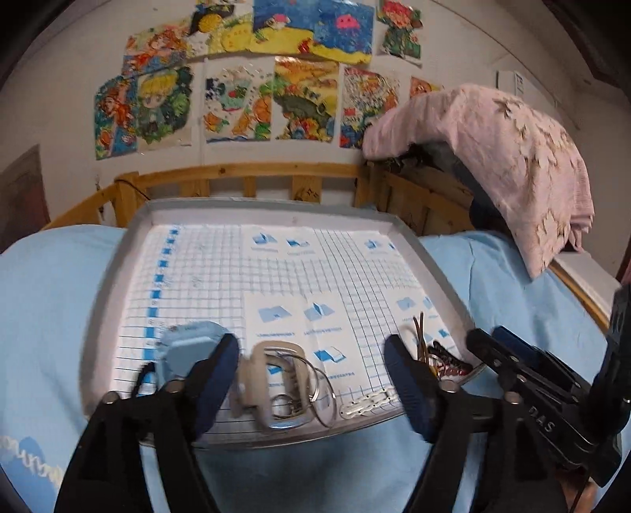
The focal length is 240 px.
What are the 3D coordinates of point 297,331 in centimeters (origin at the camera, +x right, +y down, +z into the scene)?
(-1.3, 4.9, 20.6)

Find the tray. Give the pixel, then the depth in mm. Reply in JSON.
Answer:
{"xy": [118, 284], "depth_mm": 172}

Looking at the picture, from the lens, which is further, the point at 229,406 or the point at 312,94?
the point at 312,94

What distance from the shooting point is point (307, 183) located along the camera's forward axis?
92.0cm

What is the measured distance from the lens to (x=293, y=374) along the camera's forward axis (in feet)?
0.563

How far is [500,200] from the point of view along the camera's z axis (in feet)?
1.085

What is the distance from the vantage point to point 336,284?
0.256 meters

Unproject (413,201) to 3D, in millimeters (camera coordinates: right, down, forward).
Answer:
(342, -251, 747)

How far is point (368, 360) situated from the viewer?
200 mm

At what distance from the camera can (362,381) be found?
185mm

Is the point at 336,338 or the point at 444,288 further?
the point at 444,288

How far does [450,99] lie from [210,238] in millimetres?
571

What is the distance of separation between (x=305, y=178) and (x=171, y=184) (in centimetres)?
54.9

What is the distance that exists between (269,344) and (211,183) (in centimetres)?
88.6

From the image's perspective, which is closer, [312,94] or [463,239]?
[463,239]

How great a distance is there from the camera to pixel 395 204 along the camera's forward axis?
0.881 metres

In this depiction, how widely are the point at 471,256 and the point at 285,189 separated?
779mm

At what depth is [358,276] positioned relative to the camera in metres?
0.273
